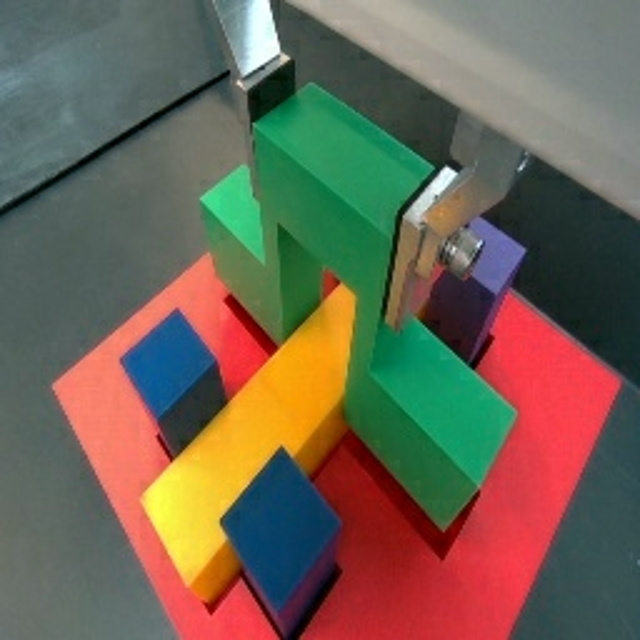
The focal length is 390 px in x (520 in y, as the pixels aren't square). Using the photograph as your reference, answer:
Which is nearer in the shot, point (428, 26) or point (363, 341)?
point (428, 26)

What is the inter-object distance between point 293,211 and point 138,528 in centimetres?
13.5

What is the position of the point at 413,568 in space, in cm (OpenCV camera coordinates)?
(4.6, 8.5, 17.5)

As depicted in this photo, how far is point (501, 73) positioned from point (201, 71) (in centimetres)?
45.6

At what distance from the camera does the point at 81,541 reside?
23.2cm

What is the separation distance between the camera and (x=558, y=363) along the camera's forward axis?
0.223 metres

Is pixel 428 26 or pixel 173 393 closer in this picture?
pixel 428 26

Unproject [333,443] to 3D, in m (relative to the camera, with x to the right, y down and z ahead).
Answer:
(0.011, 0.048, 0.201)

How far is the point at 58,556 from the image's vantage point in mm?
228

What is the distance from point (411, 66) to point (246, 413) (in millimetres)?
134

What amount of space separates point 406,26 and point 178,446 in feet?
0.492

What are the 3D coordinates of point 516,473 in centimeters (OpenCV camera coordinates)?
(10.2, 5.8, 19.5)

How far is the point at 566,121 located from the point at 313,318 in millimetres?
152

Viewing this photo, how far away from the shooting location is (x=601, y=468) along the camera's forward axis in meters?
0.251

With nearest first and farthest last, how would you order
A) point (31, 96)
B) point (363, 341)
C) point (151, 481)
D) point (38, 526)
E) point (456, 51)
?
point (456, 51), point (363, 341), point (151, 481), point (38, 526), point (31, 96)

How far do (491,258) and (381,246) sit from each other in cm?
9.5

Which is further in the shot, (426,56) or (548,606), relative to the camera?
(548,606)

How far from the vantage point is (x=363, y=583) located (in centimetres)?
17.3

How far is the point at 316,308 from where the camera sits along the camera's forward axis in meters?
0.217

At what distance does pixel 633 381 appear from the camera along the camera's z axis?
27.8cm

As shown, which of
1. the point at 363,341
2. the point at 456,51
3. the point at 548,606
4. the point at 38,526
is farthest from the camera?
the point at 38,526

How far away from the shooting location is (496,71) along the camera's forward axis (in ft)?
0.215

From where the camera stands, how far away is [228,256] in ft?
0.688
